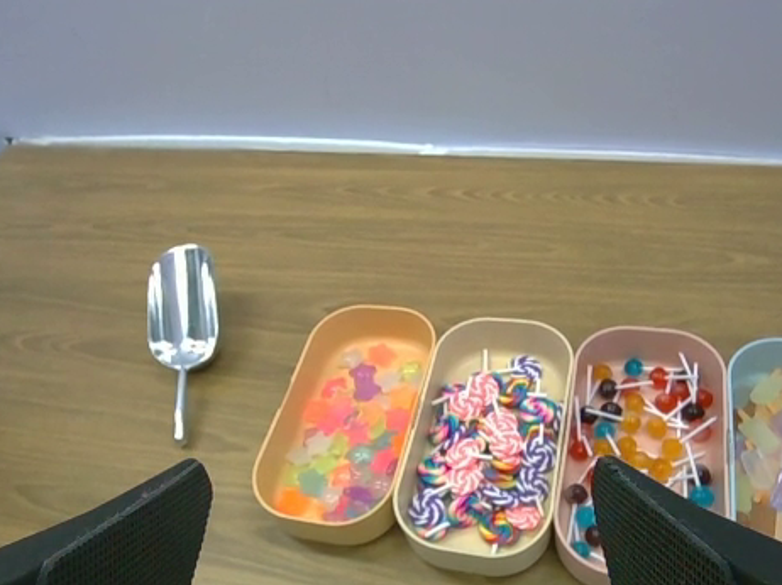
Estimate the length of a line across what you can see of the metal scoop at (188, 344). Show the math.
Real span ≈ 5.5 cm
Edge pixels: (149, 344), (215, 344)
Span in pixels = 215 - 149 = 66 px
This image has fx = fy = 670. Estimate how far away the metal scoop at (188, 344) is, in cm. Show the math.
Distance = focal length * real span / span in pixels = 670 * 5.5 / 66 = 55.8 cm
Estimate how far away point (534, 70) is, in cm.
64.4
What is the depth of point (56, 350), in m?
0.621
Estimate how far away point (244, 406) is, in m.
0.547
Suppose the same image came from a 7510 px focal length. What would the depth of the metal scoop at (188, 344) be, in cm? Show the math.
Distance = focal length * real span / span in pixels = 7510 * 5.5 / 66 = 625.8 cm
